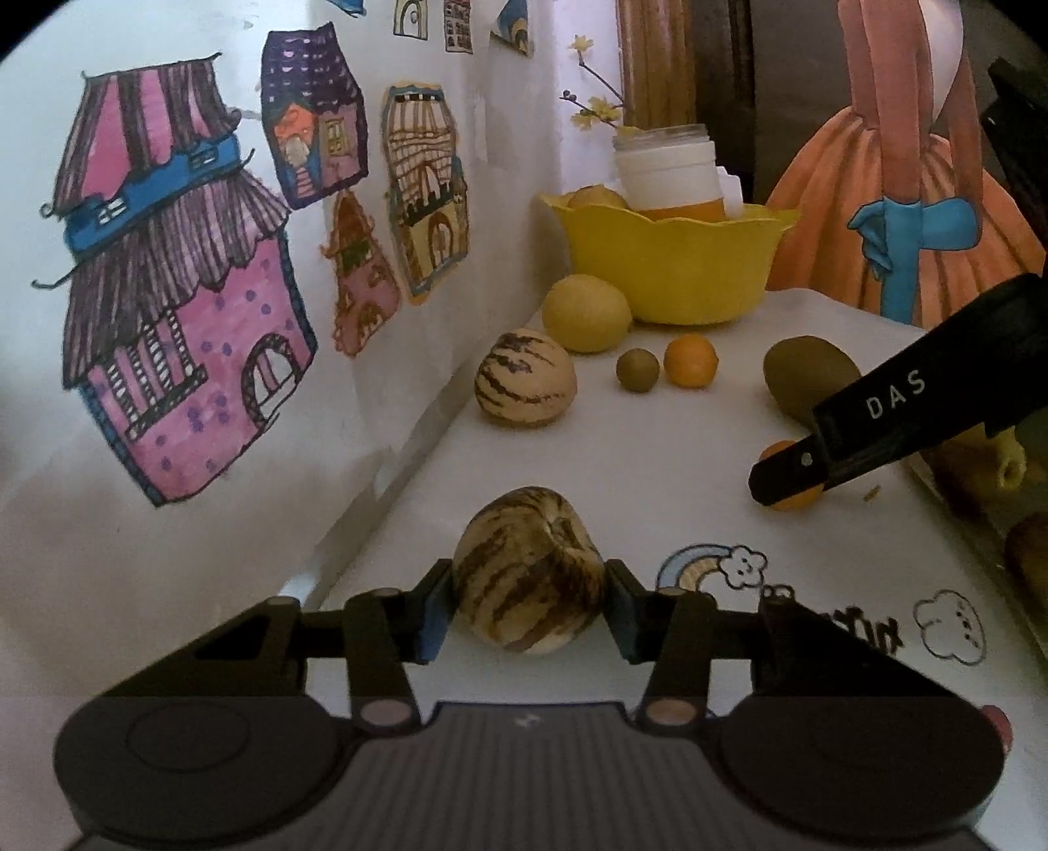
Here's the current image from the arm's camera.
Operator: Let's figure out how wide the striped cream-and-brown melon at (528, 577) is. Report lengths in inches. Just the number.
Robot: 1.7
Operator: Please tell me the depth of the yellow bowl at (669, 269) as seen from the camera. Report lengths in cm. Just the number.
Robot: 31.2
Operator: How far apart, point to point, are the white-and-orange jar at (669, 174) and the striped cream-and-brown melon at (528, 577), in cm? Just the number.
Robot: 31.5
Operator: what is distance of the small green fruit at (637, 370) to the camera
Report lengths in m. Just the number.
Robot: 0.279
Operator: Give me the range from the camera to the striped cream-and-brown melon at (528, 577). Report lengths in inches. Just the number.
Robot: 4.8
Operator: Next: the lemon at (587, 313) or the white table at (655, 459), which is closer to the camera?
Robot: white table
